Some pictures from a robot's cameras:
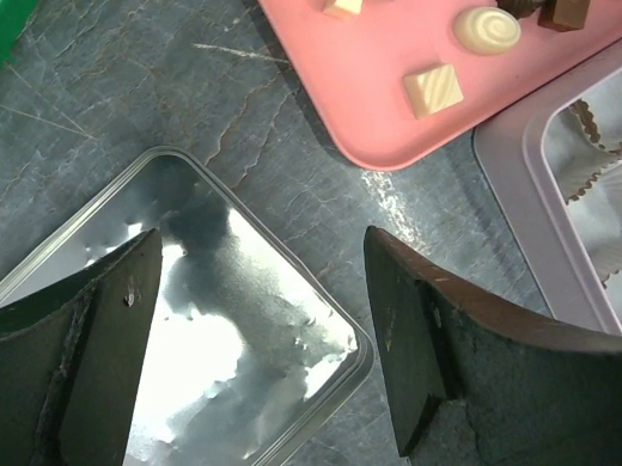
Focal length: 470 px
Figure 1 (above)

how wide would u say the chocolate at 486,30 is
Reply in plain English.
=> Roughly 3.7 cm.
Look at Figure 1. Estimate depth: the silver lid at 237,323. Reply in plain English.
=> About 27.3 cm.
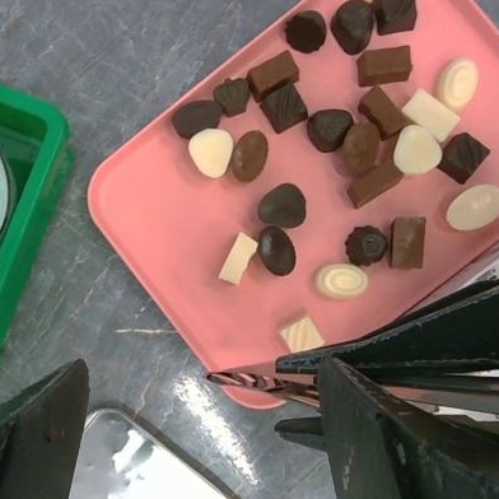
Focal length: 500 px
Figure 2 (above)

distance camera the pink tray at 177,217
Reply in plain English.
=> That's 37.3 cm.
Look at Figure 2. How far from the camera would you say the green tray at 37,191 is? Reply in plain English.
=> 32.1 cm from the camera.
